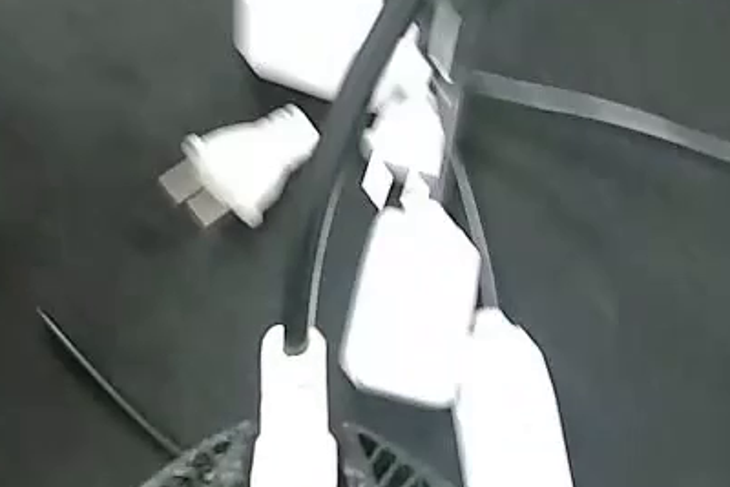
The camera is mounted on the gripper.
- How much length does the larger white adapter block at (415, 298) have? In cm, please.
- Measured end to end, the larger white adapter block at (415, 298) is approximately 5.9 cm.
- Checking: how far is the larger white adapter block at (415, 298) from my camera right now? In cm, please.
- The distance from the camera to the larger white adapter block at (415, 298) is 24.0 cm.
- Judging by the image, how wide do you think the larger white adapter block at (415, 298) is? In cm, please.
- The breadth of the larger white adapter block at (415, 298) is about 3.5 cm.
